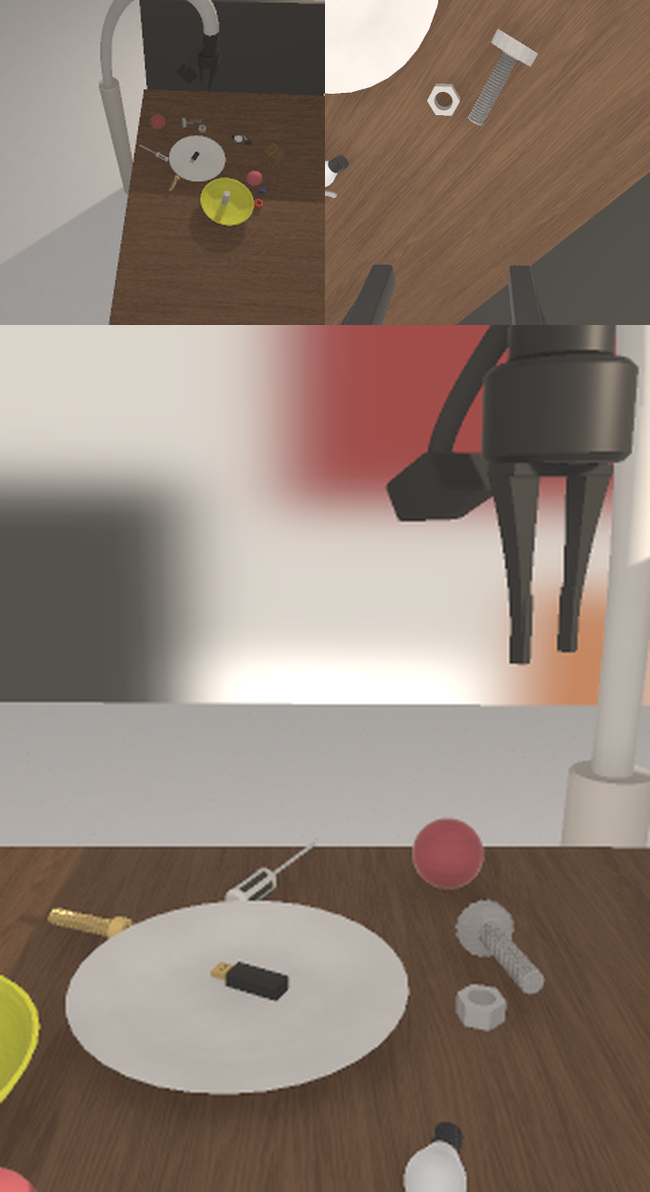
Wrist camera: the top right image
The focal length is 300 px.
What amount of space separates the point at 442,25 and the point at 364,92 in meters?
0.09

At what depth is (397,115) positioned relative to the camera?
11.76 inches

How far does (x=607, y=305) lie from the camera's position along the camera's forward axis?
0.43 metres

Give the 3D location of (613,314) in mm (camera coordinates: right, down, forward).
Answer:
(178, 215, 415)

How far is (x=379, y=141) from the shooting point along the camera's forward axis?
30.8 cm

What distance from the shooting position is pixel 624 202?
1.771ft

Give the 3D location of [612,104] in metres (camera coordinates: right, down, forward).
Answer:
(0.120, -0.055, 0.304)

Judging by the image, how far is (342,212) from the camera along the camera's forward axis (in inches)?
13.41

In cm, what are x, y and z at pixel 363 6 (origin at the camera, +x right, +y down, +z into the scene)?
(-10.1, -12.6, 25.8)

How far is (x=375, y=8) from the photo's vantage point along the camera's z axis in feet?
0.85

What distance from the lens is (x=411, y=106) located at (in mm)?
296

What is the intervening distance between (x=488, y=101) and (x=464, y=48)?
0.05 metres

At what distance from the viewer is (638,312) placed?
39.1 cm

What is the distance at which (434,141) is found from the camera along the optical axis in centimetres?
31.1
